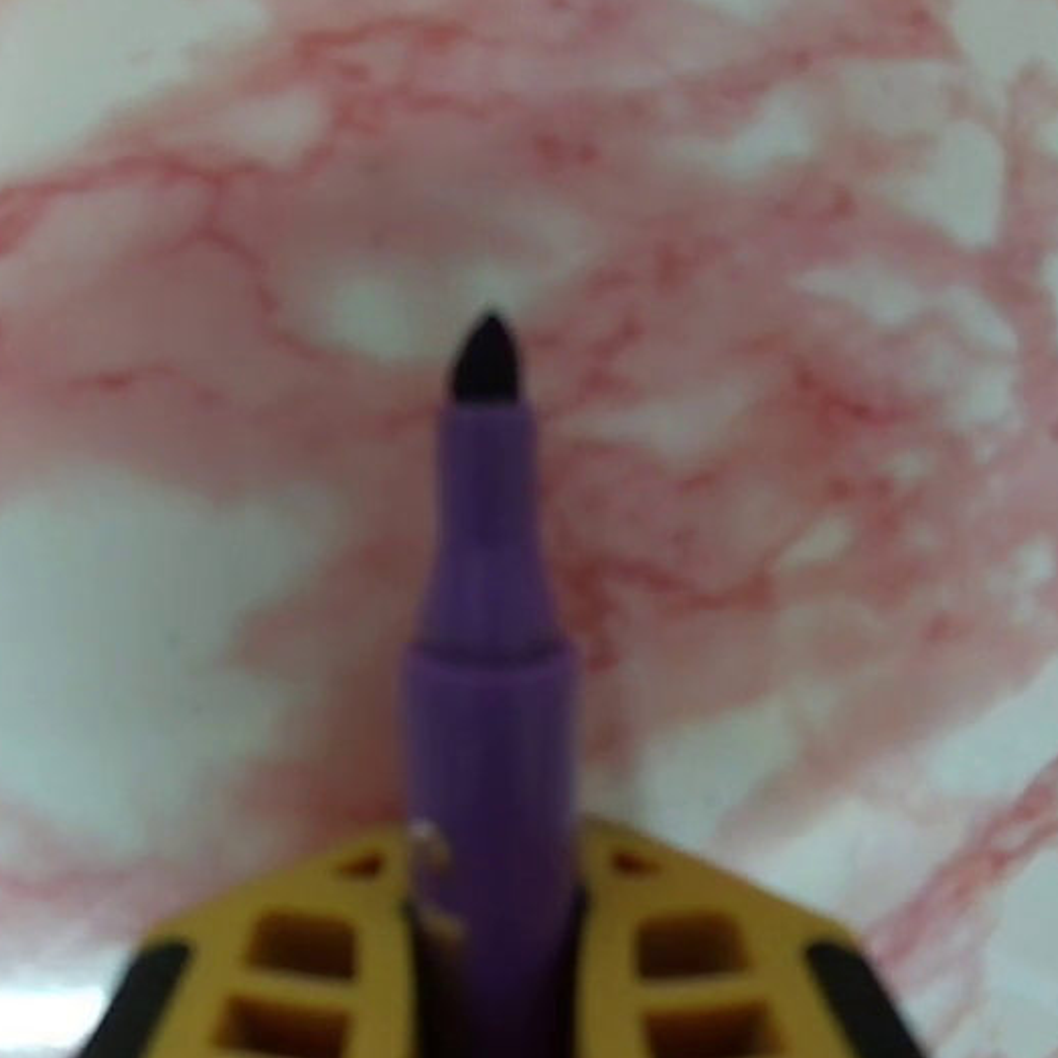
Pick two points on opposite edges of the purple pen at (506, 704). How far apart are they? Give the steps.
Actual size ≈ 1.4 cm
Edge pixels: (404, 706), (574, 704)
Apparent size = √((574 - 404)² + (706 - 704)²) = 170 px
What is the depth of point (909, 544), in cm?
11.0
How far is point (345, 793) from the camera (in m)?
0.095
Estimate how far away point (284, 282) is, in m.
0.093
